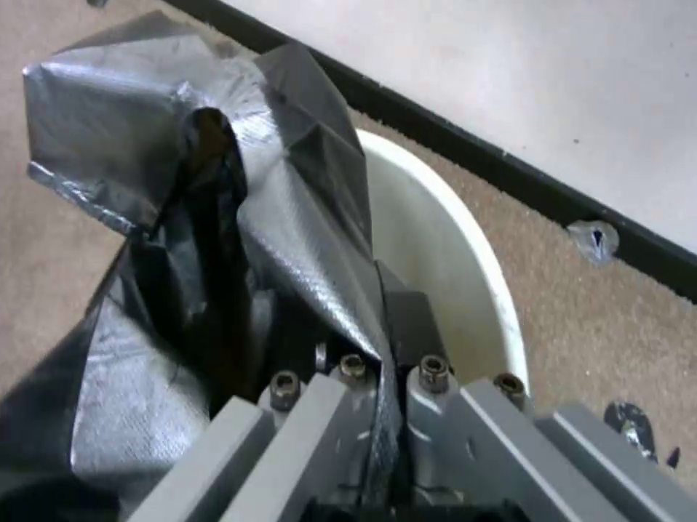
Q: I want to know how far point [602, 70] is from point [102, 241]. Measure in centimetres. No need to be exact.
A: approximately 70 cm
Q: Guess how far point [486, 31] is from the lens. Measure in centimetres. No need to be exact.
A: approximately 41 cm
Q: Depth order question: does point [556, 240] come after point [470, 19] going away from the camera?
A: yes
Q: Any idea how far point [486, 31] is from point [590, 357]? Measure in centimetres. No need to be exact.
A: approximately 33 cm
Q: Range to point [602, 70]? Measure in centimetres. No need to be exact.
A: approximately 37 cm
